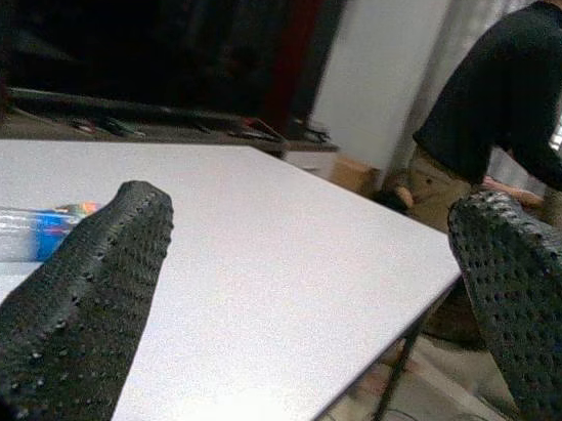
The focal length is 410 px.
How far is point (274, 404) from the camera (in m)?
0.32
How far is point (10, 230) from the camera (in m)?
0.39
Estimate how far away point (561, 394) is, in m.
0.07
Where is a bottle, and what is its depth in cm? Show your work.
Pixel: (16, 235)
Edge pixels: (25, 209), (26, 262)
Size in pixels = √((26 − 25)² + (262 − 209)²) = 53 px
Physical size ≈ 5.1 cm
Depth = focal length × physical size ÷ size in pixels = 410 × 5.1 ÷ 53 = 39.5 cm
